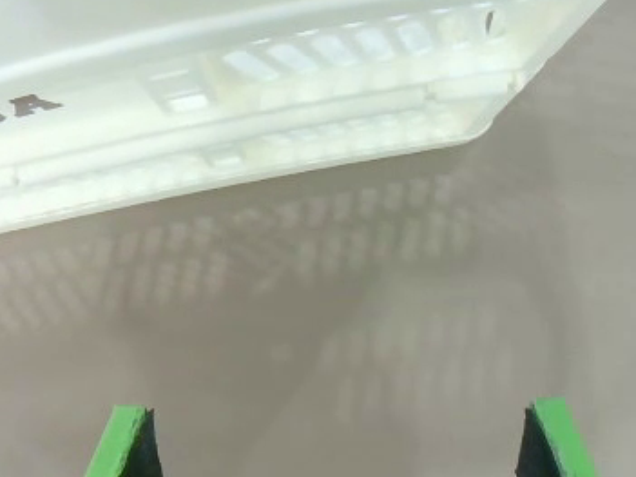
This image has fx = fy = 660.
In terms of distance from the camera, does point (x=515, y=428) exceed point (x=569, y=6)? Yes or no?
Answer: yes
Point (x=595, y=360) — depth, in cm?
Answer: approximately 27.5 centimetres
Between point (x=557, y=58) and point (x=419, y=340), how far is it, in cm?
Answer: approximately 14.6 centimetres
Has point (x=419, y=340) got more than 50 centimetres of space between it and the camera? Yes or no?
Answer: no
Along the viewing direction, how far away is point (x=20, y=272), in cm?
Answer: approximately 27.9 centimetres
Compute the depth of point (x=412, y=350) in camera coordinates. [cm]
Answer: approximately 27.6 centimetres
